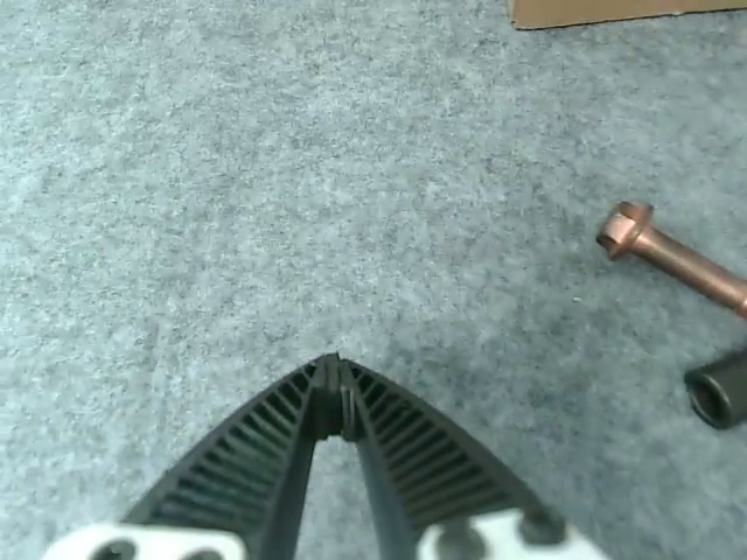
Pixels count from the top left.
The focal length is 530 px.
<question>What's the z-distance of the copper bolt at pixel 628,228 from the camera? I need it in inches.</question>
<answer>6 inches</answer>
